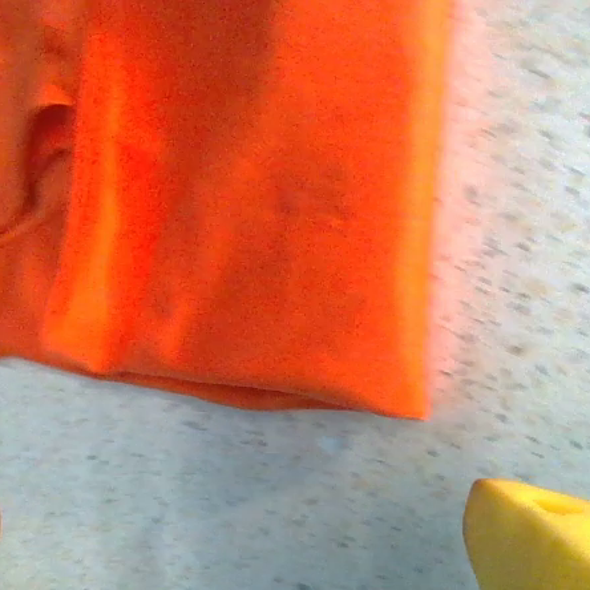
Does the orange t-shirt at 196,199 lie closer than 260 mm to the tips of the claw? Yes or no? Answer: Yes
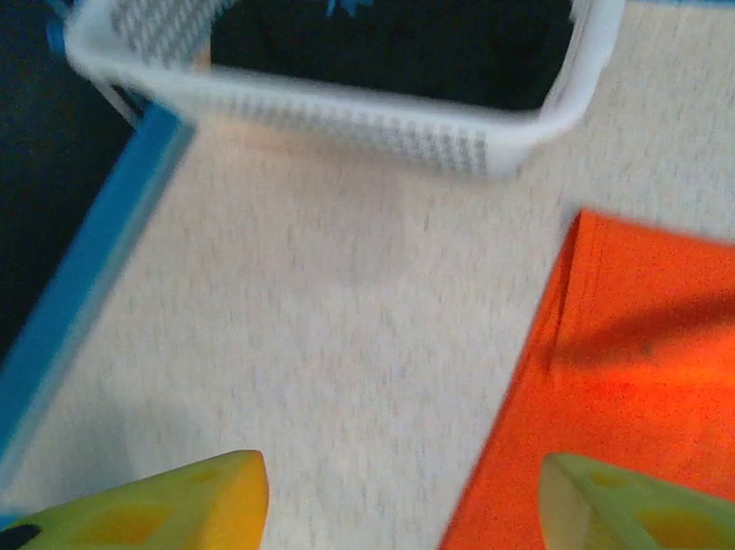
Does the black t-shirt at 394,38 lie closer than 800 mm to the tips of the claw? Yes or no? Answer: Yes
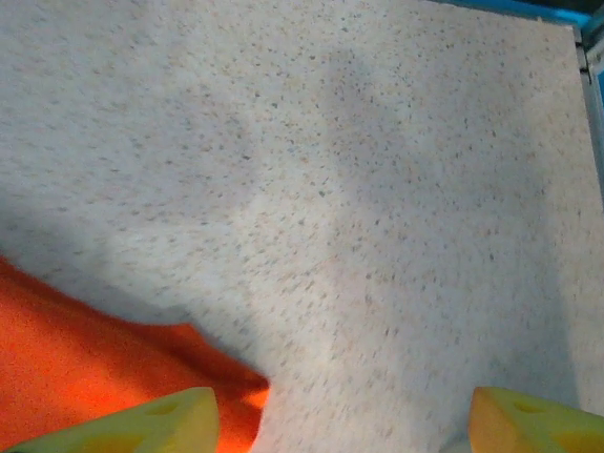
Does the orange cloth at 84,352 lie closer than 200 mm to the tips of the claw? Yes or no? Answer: Yes
